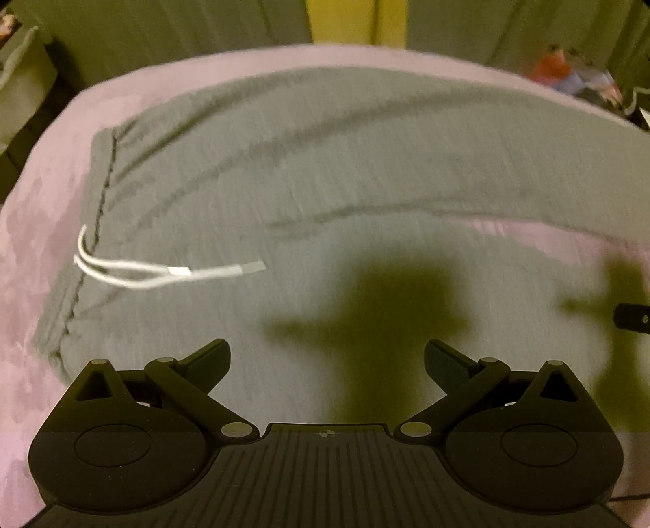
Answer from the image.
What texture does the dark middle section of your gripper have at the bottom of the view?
It has a series of narrow parallel ridges running along it.
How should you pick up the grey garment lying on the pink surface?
Pinch a fold of the fabric gently and lift slowly so that it doesn't snag or pull on the cord.
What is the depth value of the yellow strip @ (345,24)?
The camera's distance to the yellow strip @ (345,24) comes out to 69.2 cm.
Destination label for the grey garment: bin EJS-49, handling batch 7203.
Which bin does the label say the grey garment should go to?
The label says it should go to bin EJS-49.
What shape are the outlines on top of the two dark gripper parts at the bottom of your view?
Round, like ovals
